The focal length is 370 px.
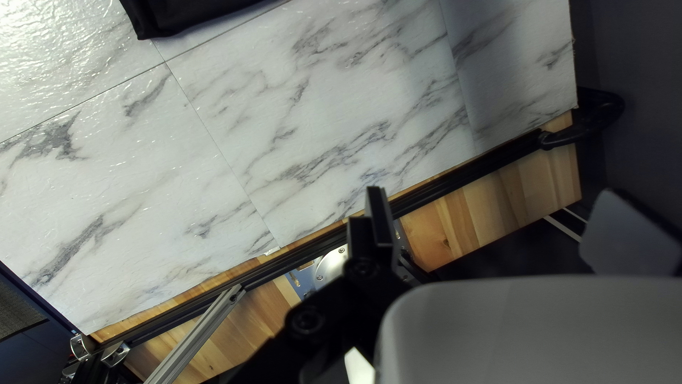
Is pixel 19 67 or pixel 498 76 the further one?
pixel 498 76

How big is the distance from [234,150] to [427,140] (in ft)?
0.823

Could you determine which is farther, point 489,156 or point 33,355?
point 33,355

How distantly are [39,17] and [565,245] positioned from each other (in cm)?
100.8

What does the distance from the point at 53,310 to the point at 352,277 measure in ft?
1.892

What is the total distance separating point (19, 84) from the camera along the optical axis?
0.387 meters

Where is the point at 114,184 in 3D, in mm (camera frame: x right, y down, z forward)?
(-259, -11, 450)

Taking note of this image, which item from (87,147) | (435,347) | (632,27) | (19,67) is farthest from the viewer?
(632,27)

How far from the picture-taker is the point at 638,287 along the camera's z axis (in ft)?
0.254

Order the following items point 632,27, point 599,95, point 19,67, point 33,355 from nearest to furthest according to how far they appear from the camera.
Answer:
point 19,67 → point 632,27 → point 599,95 → point 33,355

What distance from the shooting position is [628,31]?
469mm

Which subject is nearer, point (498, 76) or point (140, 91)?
point (140, 91)

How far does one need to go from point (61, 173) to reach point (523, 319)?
504 mm

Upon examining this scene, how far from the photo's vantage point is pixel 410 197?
53.3cm

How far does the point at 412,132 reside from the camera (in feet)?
1.614

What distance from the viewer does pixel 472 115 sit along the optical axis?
1.632 ft

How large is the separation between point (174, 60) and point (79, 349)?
436 mm

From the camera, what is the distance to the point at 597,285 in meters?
0.078

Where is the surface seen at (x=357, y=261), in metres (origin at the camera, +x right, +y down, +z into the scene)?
(0.008, 0.019, 0.108)

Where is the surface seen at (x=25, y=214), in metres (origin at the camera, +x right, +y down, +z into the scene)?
(-0.363, 0.025, 0.446)

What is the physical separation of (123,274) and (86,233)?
0.239 feet

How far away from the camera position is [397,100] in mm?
469

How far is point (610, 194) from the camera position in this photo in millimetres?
136
